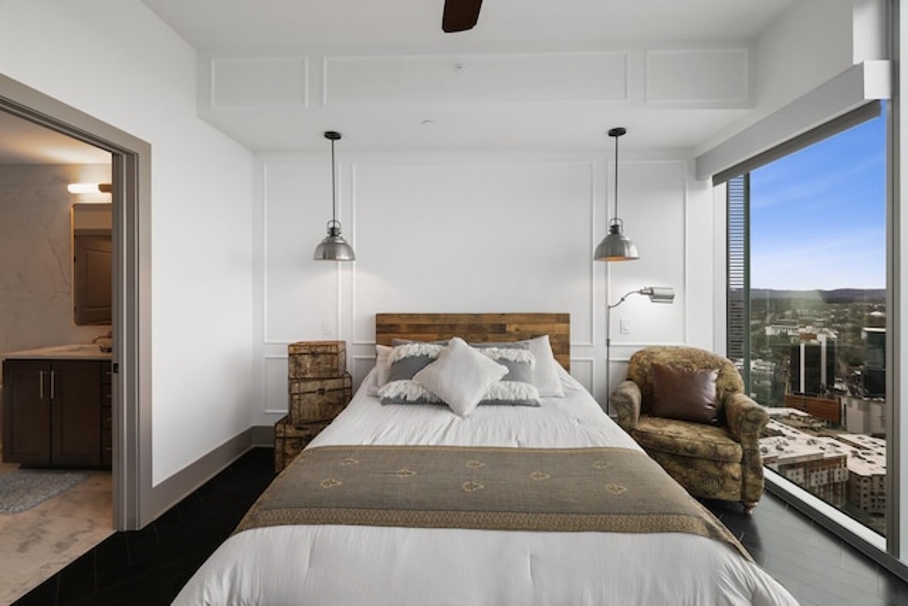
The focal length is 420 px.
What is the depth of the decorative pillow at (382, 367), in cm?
315.7
